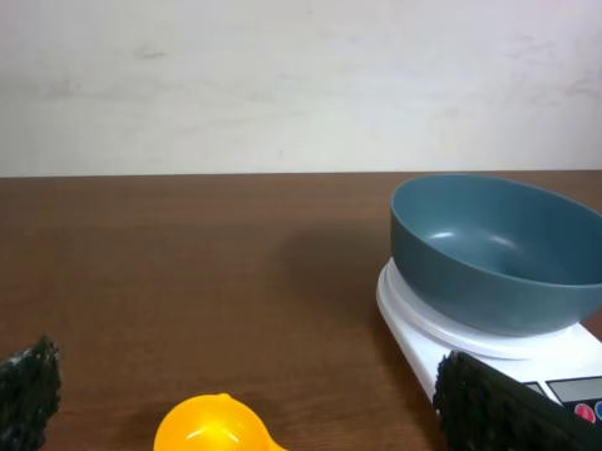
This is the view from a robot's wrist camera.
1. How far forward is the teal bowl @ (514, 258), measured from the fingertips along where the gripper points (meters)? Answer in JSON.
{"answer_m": 0.246}
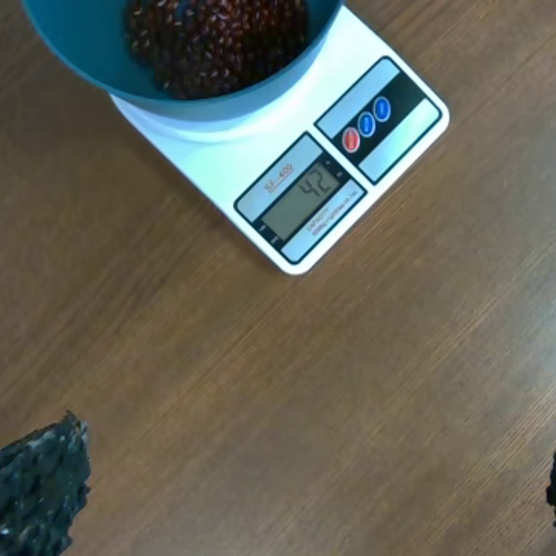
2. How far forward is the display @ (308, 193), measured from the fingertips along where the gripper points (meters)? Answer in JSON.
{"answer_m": 0.239}
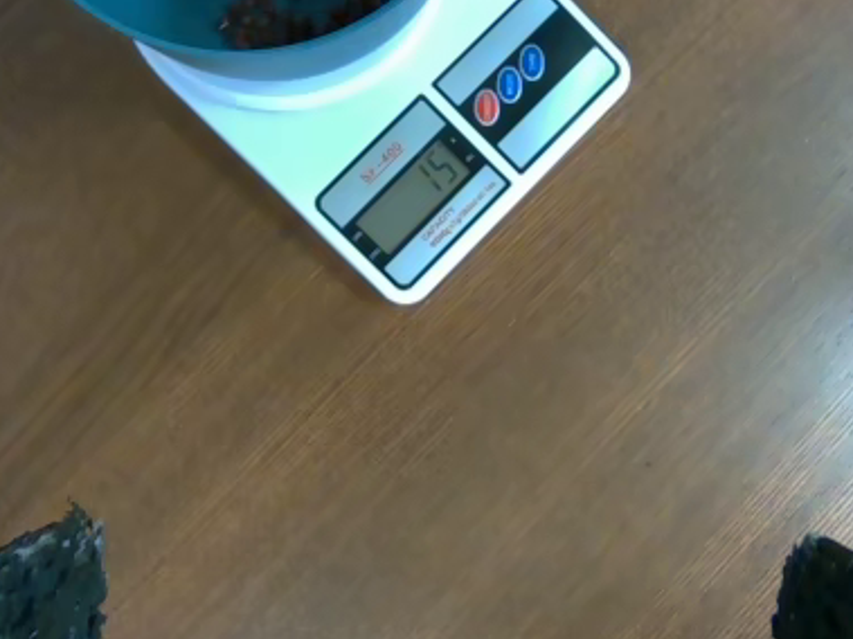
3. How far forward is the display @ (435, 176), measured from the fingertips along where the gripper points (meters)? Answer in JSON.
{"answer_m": 0.241}
